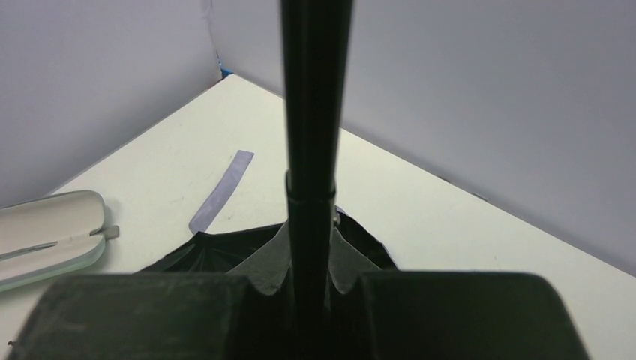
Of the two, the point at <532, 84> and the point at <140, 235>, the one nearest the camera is the point at <532, 84>.
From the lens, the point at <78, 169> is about 63.3 cm away.
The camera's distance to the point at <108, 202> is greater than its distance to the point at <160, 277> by 52.1 cm.
